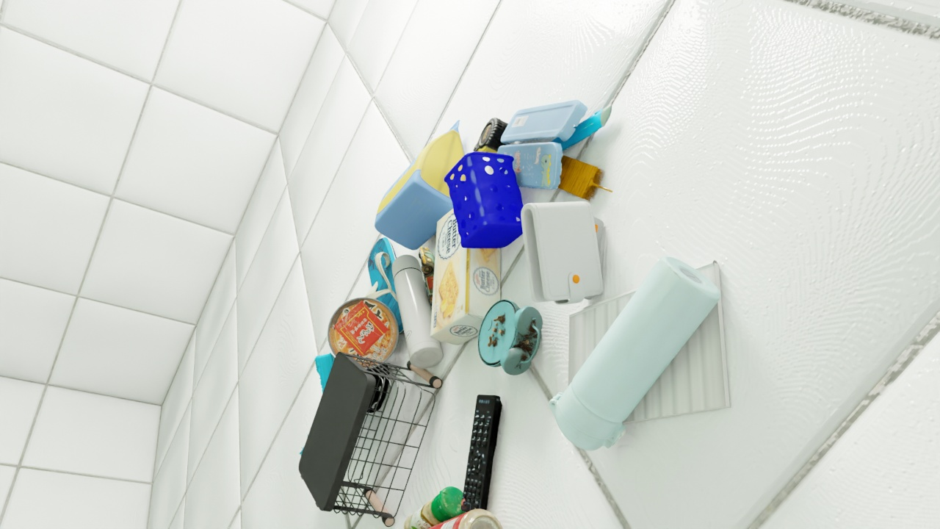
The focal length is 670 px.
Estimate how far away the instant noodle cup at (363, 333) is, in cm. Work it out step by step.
Opposite edges: (328, 330), (398, 330)
Physical size across the view ≈ 12.6 cm
Size in the image = 398 - 328 = 70 px
Distance from the camera = focal length * physical size / size in the image = 670 * 12.6 / 70 = 120.6 cm
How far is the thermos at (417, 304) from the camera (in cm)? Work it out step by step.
Opposite edges: (405, 255), (428, 368)
Physical size across the view ≈ 19.3 cm
Size in the image = sqrt((428 - 405)^2 + (368 - 255)^2) = 115 px
Distance from the camera = focal length * physical size / size in the image = 670 * 19.3 / 115 = 112.4 cm
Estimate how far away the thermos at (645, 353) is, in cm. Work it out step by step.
Opposite edges: (697, 270), (568, 440)
Physical size across the view ≈ 20.9 cm
Size in the image = sqrt((697 - 568)^2 + (440 - 270)^2) = 213 px
Distance from the camera = focal length * physical size / size in the image = 670 * 20.9 / 213 = 65.7 cm
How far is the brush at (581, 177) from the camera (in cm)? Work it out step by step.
Opposite edges: (561, 172), (612, 191)
Physical size across the view ≈ 7.0 cm
Size in the image = sqrt((612 - 561)^2 + (191 - 172)^2) = 54 px
Distance from the camera = focal length * physical size / size in the image = 670 * 7.0 / 54 = 86.9 cm
